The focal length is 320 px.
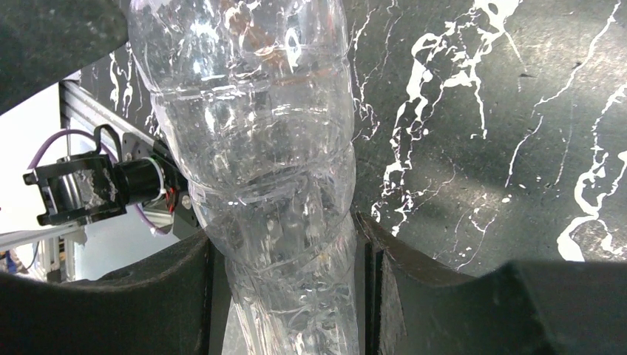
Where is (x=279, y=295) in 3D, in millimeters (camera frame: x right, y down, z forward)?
(-11, 35, 99)

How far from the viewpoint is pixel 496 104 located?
228 mm

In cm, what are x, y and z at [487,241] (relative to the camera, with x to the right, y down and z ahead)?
(13.6, 4.7, 24.9)

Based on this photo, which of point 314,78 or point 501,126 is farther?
point 501,126

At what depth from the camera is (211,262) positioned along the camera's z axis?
96 mm

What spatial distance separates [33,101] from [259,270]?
0.721 metres

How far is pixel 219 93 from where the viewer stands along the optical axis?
0.077 metres

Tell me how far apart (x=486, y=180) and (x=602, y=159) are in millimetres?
68

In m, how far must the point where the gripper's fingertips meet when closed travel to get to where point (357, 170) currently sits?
0.160

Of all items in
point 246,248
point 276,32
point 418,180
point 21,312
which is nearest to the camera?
point 21,312

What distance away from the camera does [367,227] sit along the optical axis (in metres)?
0.117

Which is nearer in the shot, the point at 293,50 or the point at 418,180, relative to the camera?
the point at 293,50

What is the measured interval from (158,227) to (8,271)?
0.946 metres

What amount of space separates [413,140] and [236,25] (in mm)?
219

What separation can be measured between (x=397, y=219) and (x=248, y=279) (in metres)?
0.212

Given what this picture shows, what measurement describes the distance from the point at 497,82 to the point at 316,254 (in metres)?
0.205

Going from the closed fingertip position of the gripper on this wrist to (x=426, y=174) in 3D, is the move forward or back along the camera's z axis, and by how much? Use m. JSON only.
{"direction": "forward", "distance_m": 0.116}

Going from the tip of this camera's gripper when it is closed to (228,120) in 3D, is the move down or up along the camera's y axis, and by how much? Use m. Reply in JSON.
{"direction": "up", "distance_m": 0.032}

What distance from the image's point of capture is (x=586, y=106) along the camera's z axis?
0.661 ft

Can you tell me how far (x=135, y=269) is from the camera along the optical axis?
78mm

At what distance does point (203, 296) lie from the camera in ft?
0.293

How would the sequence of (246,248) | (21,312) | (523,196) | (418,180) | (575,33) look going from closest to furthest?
(21,312) → (246,248) → (575,33) → (523,196) → (418,180)

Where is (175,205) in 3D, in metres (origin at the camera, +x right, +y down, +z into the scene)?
(-0.204, 0.037, 0.473)

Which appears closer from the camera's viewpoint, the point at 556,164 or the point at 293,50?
the point at 293,50

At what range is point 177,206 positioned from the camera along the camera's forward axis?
471 millimetres

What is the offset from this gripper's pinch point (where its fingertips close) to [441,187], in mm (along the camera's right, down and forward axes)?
(112, -12, 112)

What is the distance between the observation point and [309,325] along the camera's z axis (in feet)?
0.347
